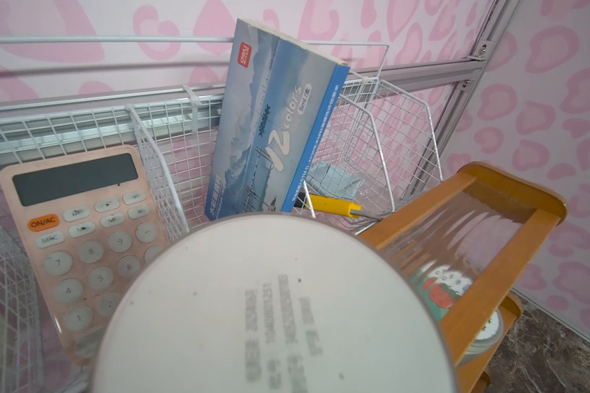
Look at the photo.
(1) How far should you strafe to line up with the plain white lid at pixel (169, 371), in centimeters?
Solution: 2.1 cm to the left
